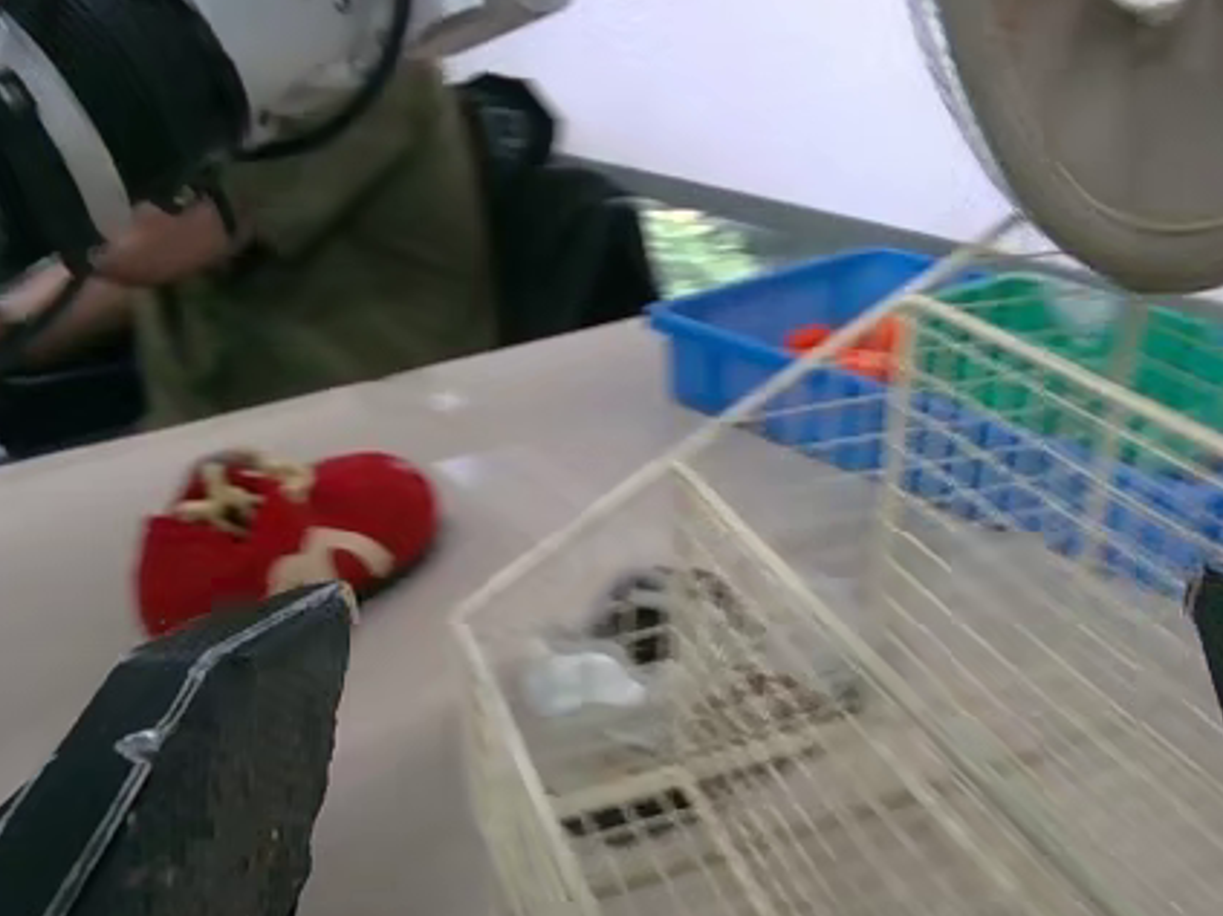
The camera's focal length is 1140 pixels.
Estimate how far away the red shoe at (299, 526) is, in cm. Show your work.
True size ≈ 12.4 cm
Edges: (143, 553), (434, 503)
Size in pixels = √((434 − 143)² + (553 − 503)²) = 295 px
Depth = focal length × true size / size in pixels = 1140 × 12.4 / 295 = 47.9 cm
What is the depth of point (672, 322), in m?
0.69
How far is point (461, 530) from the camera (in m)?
0.56
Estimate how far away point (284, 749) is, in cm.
8.6
